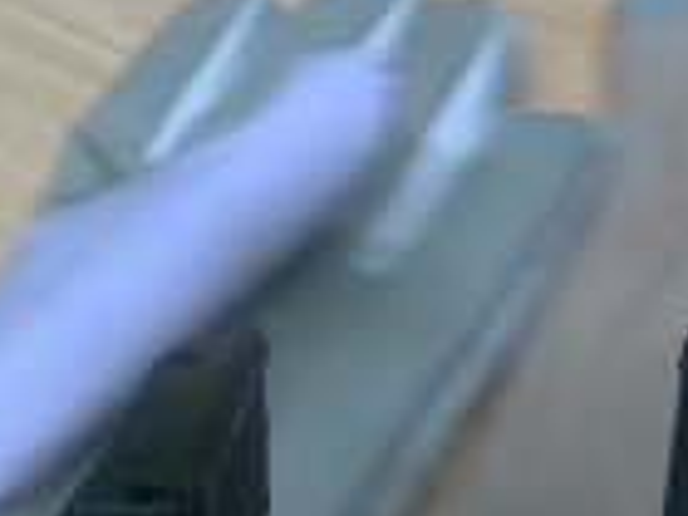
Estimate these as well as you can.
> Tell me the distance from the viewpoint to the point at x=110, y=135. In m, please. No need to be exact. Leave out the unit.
0.23
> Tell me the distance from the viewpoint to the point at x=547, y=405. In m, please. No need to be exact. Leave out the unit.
0.21
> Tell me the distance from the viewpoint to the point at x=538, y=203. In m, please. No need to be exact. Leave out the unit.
0.22
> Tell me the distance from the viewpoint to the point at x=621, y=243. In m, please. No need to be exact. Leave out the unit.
0.22
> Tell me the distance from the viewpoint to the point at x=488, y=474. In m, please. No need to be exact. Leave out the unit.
0.21
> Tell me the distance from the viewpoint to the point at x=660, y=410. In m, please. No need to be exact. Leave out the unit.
0.20
